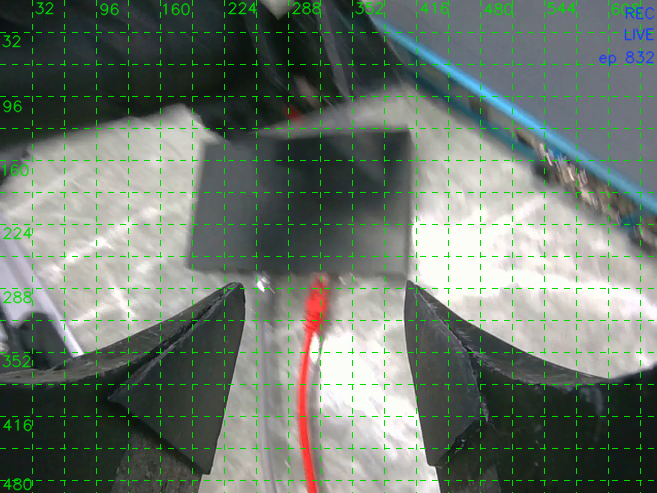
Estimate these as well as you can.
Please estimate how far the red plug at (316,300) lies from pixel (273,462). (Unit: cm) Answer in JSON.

{"value_cm": 11.3}

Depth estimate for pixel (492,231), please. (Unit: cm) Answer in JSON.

{"value_cm": 26.5}

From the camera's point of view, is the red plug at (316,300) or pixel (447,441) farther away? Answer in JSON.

{"value": "red plug at (316,300)"}

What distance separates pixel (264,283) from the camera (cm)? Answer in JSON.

{"value_cm": 30.1}

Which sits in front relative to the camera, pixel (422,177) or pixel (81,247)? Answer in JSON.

{"value": "pixel (422,177)"}

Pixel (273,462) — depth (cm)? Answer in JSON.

{"value_cm": 27.2}

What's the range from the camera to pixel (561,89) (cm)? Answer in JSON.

{"value_cm": 22.9}

